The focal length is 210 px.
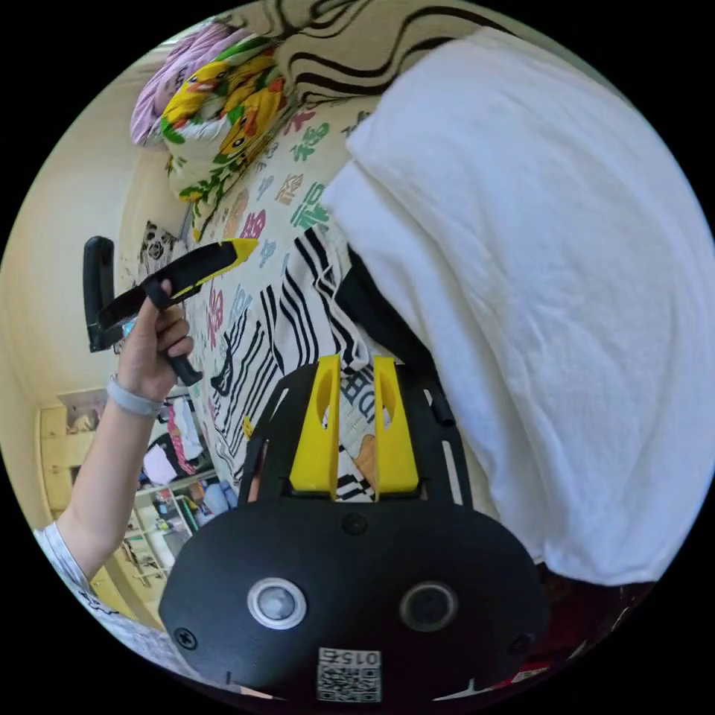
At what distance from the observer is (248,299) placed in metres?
0.369

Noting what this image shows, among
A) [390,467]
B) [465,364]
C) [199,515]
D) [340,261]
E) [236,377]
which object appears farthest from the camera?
[199,515]

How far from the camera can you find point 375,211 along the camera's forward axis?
4.22 inches

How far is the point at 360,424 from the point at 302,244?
0.247 metres

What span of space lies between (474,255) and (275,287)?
30.6cm

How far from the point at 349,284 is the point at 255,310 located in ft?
0.810

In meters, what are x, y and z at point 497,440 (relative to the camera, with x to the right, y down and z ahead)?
(0.071, 0.040, 0.090)

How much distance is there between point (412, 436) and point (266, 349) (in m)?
0.318

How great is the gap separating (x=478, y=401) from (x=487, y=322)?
0.138 ft

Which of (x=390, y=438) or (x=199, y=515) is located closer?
(x=390, y=438)

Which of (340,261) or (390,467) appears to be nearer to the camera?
(390,467)

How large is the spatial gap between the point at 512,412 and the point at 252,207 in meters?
0.580

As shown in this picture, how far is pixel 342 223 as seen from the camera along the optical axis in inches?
5.04

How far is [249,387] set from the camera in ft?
1.278

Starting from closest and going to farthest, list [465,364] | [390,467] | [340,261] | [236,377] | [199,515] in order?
[390,467] < [465,364] < [340,261] < [236,377] < [199,515]

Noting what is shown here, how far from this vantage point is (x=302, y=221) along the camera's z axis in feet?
0.871

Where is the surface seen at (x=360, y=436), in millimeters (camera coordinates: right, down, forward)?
(2, 83, 225)

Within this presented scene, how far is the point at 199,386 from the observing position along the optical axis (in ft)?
2.572

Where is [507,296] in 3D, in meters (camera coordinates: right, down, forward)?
(0.053, -0.024, 0.062)

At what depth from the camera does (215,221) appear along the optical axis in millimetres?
561

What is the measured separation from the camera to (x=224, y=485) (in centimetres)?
68.4

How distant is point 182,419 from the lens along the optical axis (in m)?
1.194

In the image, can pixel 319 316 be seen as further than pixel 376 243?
Yes
